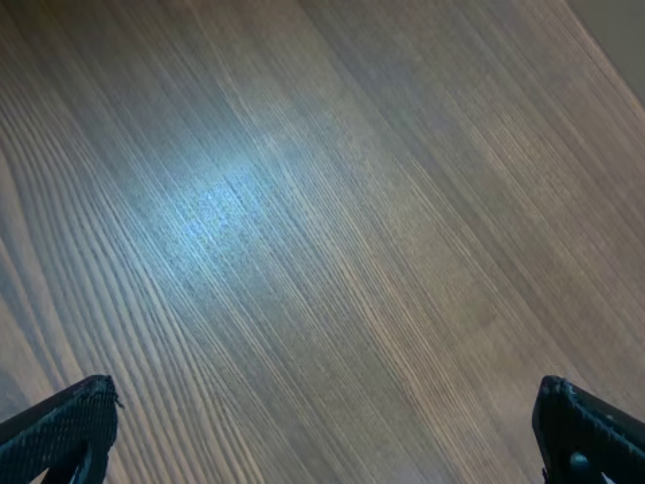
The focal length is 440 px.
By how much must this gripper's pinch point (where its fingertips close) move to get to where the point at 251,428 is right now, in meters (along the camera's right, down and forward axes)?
(-0.051, 0.099, 0.216)

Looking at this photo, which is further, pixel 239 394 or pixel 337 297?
pixel 337 297

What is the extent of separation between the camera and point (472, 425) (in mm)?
339

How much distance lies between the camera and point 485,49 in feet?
1.42

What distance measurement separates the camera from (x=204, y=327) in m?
0.32

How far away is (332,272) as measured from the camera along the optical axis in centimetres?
35.0

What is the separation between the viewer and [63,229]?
1.059 ft

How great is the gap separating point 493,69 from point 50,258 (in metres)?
0.42

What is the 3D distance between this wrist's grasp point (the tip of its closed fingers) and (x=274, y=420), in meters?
0.24

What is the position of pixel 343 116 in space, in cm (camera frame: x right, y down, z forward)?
(1.9, -11.1, 38.6)

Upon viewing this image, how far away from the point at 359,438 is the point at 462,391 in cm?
9.1

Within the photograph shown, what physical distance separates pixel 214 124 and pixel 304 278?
0.487ft

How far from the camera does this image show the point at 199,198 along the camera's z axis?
34.6 cm

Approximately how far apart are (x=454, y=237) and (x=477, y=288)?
4.7cm

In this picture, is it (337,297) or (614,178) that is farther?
(614,178)

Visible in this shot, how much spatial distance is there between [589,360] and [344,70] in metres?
0.33

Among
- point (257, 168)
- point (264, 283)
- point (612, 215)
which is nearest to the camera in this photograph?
point (264, 283)

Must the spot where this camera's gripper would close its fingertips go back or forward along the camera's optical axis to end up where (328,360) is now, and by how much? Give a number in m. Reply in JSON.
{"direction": "forward", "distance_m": 0.237}

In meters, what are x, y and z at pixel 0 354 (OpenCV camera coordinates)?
(-0.219, 0.076, 0.296)

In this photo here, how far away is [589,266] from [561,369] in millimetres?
99

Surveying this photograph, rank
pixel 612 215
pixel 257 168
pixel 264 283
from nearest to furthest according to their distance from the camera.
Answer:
pixel 264 283 → pixel 257 168 → pixel 612 215

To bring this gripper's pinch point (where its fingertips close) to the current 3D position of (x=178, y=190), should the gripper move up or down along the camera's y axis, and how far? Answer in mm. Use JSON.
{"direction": "up", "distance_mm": 75}

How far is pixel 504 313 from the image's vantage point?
366mm

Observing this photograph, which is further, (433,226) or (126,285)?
(433,226)

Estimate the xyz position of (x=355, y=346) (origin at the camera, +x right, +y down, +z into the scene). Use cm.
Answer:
(2.6, 8.1, 33.8)

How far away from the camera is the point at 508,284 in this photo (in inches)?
14.71

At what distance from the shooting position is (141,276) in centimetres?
32.4
